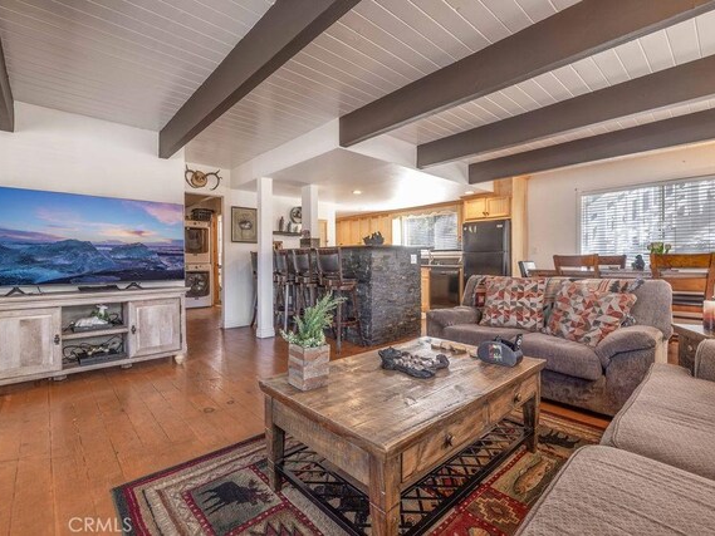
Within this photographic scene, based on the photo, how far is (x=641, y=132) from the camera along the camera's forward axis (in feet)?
12.6

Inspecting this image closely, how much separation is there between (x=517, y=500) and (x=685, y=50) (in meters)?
3.15

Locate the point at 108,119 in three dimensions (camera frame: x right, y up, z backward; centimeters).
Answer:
(-247, 147, -347)

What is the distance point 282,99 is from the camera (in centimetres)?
312

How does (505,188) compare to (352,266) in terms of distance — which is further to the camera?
(505,188)

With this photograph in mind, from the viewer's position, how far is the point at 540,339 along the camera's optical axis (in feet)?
8.19

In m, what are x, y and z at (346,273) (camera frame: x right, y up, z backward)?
(-0.14, -0.06, -4.40)

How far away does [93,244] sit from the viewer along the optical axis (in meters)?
3.27

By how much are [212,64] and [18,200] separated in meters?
2.05

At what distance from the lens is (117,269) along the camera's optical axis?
133 inches

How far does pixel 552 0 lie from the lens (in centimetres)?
198

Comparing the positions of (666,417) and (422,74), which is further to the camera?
(422,74)

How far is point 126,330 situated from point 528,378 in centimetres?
328

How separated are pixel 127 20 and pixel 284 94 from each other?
1208 mm

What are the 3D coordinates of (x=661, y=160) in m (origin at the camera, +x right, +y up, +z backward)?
(4.07, 1.45, -4.78)

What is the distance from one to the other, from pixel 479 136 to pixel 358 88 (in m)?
1.67

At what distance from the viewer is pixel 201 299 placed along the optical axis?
7539 mm

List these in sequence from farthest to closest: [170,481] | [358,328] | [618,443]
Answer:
[358,328], [170,481], [618,443]

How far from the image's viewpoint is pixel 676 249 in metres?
4.70

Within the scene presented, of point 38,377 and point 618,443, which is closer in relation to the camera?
point 618,443

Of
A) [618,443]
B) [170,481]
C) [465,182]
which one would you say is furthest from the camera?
[465,182]

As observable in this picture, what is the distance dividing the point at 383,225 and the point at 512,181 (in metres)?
3.25

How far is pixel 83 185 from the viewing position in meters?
3.38
